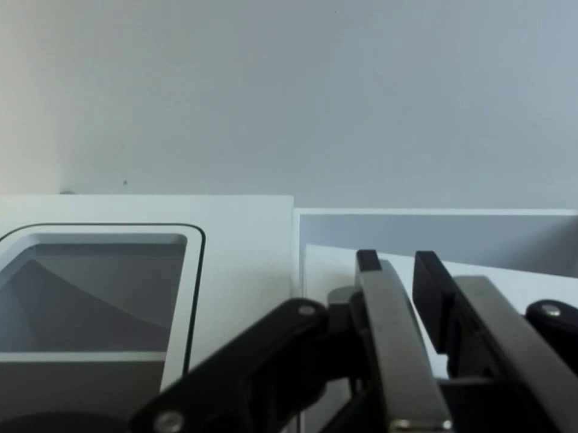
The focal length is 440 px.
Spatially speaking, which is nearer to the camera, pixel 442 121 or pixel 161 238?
pixel 161 238

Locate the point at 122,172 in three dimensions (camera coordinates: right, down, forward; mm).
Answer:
(-152, -41, 416)

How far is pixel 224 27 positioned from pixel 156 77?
7.0 centimetres

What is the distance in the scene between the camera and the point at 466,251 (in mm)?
369

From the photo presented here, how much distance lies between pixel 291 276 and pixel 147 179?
0.210 m

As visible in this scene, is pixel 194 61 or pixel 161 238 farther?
pixel 194 61

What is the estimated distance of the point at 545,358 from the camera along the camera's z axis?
9.0cm

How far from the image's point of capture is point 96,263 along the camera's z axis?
1.067ft

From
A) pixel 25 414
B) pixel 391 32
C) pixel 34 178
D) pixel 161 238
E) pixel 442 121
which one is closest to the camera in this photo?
pixel 25 414

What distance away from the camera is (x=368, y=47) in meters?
0.351

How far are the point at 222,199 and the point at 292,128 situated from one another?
94 millimetres

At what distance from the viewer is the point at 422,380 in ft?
0.269

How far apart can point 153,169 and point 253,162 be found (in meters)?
0.092

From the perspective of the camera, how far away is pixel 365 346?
10.1 centimetres

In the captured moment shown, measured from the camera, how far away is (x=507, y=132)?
1.252 ft

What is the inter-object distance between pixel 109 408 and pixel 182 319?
0.197ft

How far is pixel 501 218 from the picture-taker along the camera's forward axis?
0.351 meters

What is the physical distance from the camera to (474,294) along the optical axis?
126 millimetres

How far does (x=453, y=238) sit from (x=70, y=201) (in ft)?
1.001

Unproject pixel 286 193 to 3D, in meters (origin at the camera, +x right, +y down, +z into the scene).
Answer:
(-0.002, -0.022, 0.421)

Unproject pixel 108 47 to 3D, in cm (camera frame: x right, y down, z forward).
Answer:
(-14.1, -13.3, 35.8)

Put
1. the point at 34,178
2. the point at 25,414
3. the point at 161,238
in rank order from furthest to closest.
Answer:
the point at 34,178, the point at 161,238, the point at 25,414
